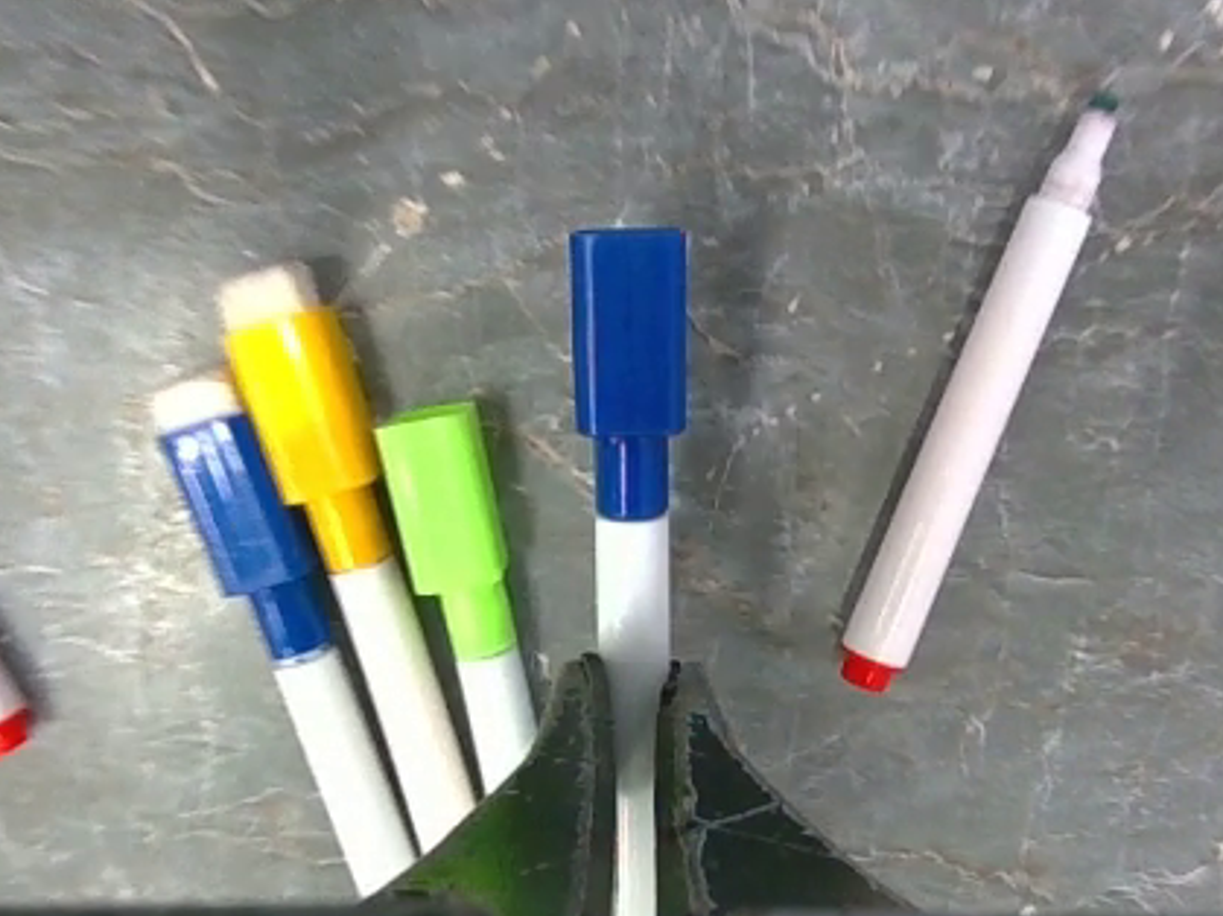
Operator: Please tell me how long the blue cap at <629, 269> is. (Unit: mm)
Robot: Around 33 millimeters, longest side.
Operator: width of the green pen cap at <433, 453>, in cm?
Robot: I'd say 1.3 centimeters.
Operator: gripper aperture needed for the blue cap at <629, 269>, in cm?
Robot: Somewhere near 1.2 centimeters.
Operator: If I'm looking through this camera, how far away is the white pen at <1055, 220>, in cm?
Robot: It's 14.9 centimeters away.
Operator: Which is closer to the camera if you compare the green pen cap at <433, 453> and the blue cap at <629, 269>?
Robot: The blue cap is closer to the camera.
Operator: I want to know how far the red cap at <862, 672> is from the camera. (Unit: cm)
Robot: I'd say 16.4 centimeters.
